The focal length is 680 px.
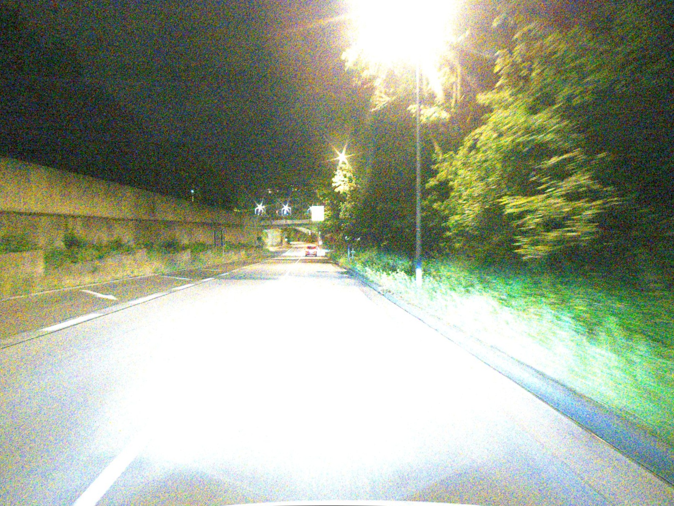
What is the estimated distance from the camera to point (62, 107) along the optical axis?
5404 centimetres

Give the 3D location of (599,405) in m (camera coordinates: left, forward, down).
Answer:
(-2.32, 6.05, 1.28)

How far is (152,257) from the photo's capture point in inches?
1540

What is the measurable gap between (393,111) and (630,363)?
2323 cm

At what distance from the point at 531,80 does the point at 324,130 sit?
180ft

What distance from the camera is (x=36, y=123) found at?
47001mm

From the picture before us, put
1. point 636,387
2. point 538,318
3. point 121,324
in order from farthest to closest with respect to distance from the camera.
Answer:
point 121,324 > point 538,318 > point 636,387

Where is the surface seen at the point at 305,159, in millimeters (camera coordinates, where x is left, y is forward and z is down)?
(3108, 66251, -8722)

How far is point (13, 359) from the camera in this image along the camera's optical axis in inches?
360

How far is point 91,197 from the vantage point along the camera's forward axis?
117 feet

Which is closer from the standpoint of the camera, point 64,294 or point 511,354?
point 511,354

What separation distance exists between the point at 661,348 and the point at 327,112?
63.0 meters

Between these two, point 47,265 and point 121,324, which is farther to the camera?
point 47,265

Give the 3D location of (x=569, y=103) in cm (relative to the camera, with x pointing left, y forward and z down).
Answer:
(-383, 1123, -235)

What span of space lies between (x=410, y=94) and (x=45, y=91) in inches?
1426

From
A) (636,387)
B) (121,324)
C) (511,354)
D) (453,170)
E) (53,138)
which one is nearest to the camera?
(636,387)

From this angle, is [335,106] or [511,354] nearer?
[511,354]

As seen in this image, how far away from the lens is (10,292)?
1925cm

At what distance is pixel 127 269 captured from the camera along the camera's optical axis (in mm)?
32924

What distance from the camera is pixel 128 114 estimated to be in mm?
75730

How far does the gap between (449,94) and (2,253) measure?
14798mm

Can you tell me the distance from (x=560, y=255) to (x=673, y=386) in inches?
313

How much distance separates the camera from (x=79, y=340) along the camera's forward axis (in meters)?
11.0
